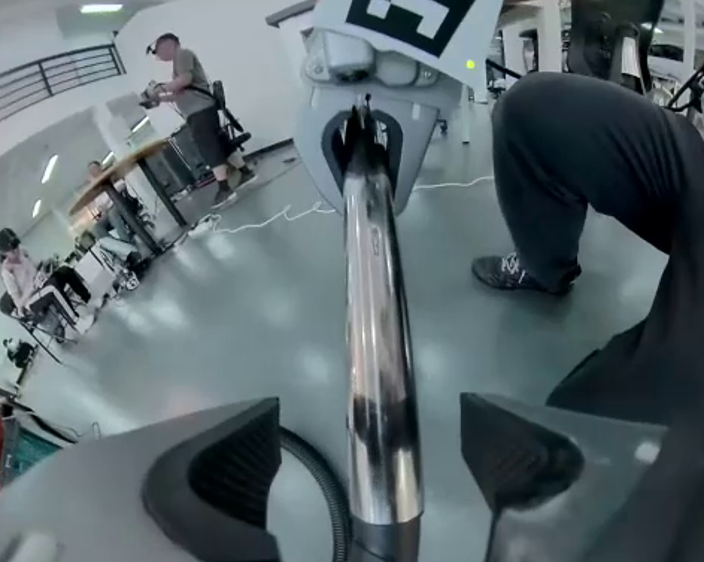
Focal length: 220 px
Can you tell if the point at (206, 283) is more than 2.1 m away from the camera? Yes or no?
no
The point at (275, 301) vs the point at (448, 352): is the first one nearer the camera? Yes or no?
no
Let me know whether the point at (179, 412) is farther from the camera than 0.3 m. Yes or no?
yes
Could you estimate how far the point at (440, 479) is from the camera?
0.285 m
